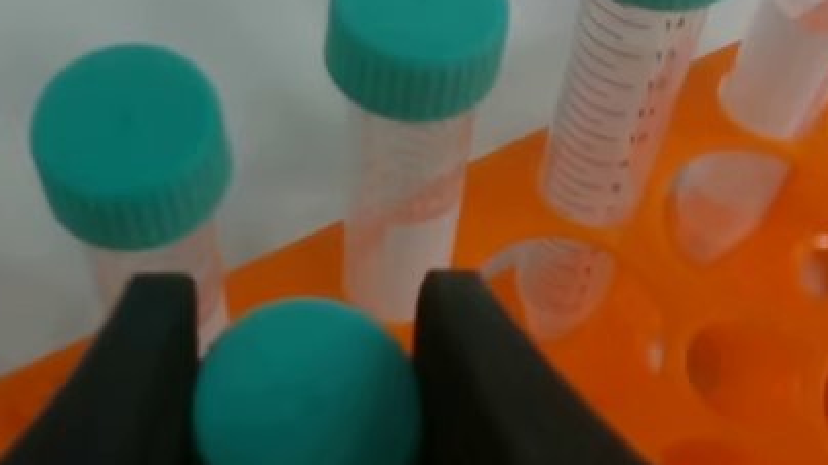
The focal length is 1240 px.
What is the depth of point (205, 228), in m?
0.13
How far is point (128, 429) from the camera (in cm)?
9.1
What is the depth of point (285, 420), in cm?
10.4
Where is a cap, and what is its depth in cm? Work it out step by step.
Location: (128, 128)
Edge pixels: (100, 52), (163, 243)
Span in pixels = sqrt((163 - 100)^2 + (243 - 52)^2) = 201 px
Real span: about 2.1 cm
Distance from the camera = focal length * real span / span in pixels = 1240 * 2.1 / 201 = 13.0 cm
